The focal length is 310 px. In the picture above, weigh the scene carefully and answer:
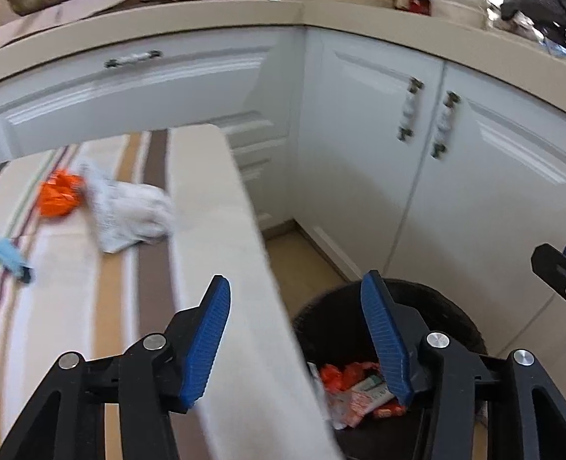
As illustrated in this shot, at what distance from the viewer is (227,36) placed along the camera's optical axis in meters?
0.56

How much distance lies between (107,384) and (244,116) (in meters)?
0.73

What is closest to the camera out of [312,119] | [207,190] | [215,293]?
[215,293]

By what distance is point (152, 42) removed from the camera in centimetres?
49.0

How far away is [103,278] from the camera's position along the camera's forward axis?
19.6cm

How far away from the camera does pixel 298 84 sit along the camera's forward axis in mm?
734

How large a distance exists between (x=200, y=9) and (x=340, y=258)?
733 mm

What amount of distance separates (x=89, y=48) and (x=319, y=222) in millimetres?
757

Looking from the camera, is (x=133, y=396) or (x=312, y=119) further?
(x=312, y=119)

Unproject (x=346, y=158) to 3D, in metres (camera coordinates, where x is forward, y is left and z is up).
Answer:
(0.699, -0.149, 0.168)

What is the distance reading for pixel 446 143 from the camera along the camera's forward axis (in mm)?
451

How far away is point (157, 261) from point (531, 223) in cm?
48.7

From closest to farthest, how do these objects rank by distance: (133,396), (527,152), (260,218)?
(133,396), (527,152), (260,218)

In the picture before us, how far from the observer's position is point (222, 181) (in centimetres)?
29.6

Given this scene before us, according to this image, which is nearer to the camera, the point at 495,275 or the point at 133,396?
the point at 133,396

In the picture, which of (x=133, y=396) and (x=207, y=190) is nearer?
(x=133, y=396)

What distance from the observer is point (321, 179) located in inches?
32.30

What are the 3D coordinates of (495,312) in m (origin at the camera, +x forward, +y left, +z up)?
(0.455, -0.387, -0.162)

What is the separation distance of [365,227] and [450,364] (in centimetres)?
67.8

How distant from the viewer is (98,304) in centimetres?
17.9

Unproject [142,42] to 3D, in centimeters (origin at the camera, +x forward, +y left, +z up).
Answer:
(47.8, 28.4, 36.3)

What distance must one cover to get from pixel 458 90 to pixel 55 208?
1.805ft

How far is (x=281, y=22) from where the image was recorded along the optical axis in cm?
58.4
